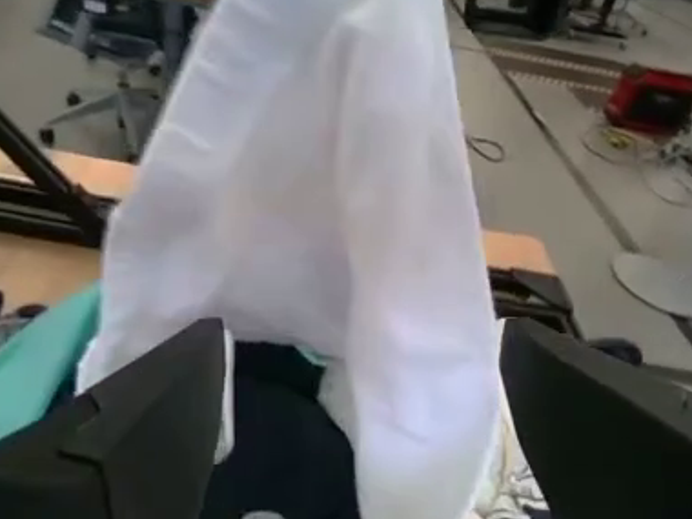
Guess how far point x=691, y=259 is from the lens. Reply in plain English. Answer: About 2.696 meters.
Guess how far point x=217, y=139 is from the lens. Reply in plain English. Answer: About 0.137 meters.
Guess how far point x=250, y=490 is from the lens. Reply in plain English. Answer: About 0.305 meters.
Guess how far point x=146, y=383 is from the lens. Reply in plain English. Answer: About 0.077 meters.
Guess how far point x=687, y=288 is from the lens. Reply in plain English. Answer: About 2.482 meters.
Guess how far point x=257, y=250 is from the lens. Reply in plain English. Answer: About 0.150 meters.
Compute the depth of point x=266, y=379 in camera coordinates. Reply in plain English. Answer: Roughly 0.372 meters from the viewpoint.
